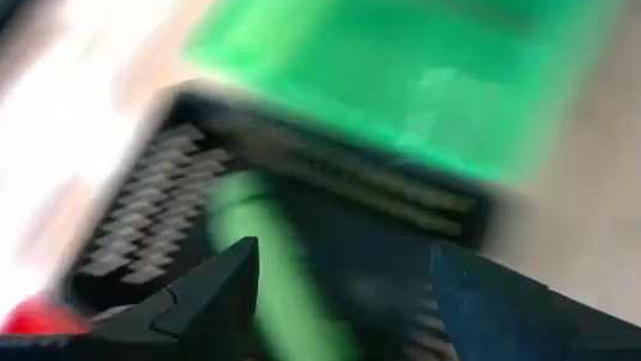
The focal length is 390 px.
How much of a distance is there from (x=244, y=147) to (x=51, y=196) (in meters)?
0.151

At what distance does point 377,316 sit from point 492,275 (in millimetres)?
130

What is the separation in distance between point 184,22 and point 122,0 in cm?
6.8

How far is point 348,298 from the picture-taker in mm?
207

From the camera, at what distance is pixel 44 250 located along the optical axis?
0.258 metres

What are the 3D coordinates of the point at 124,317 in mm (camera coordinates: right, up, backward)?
(-32, -22, -62)

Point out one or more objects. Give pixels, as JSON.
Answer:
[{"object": "green bottle", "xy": [276, 282]}]

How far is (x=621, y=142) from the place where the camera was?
238mm

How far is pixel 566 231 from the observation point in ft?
0.736

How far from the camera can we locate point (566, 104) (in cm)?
25.2

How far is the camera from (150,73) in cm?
30.0

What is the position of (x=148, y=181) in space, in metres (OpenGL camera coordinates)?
(-0.094, 0.000, -0.212)

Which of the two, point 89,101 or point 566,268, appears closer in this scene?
point 566,268

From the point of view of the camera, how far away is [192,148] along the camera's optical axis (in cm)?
22.8

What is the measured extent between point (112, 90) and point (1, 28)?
145mm

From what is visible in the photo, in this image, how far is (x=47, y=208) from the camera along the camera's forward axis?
26.8 centimetres

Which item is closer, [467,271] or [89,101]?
[467,271]

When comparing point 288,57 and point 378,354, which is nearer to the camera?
point 378,354
